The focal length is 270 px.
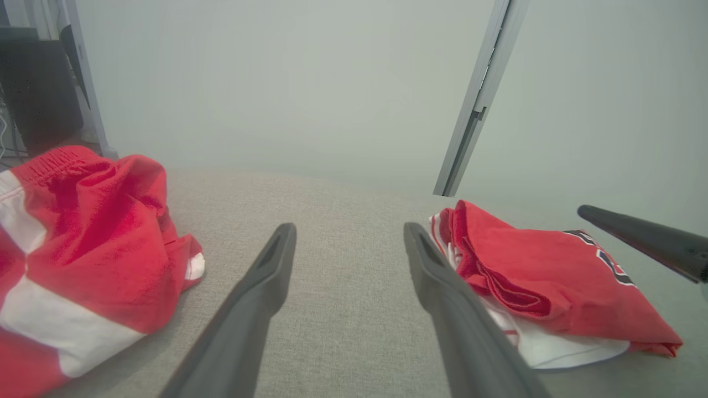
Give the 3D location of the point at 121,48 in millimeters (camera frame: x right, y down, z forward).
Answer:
(-557, -393, 614)

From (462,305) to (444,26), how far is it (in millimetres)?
700

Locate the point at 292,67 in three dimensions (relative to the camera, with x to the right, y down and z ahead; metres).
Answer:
(-0.147, -0.343, 0.636)

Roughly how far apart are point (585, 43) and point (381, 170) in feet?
1.822

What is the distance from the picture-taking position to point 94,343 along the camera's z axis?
14.4 cm

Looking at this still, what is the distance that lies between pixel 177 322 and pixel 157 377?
0.129 feet

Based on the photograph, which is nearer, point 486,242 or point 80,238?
point 80,238

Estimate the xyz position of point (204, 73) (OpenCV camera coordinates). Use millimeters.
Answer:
(-363, -337, 643)

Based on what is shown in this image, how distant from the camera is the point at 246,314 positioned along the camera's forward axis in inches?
2.62

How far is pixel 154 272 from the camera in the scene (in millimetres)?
170

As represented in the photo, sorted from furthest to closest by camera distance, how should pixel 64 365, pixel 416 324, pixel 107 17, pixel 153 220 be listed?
pixel 107 17, pixel 416 324, pixel 153 220, pixel 64 365

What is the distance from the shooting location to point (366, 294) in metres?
0.248

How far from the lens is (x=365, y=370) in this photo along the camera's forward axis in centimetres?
19.3

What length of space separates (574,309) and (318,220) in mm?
265

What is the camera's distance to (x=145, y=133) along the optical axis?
0.719 m

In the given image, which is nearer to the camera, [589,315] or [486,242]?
[589,315]

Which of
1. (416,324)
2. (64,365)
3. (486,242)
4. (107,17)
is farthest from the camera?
(107,17)

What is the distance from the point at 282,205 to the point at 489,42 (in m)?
0.603

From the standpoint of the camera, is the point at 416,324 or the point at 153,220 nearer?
the point at 153,220

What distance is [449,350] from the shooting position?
0.067 metres

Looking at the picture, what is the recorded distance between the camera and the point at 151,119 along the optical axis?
699 mm

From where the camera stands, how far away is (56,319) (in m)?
0.135

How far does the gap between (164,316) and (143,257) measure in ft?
0.138
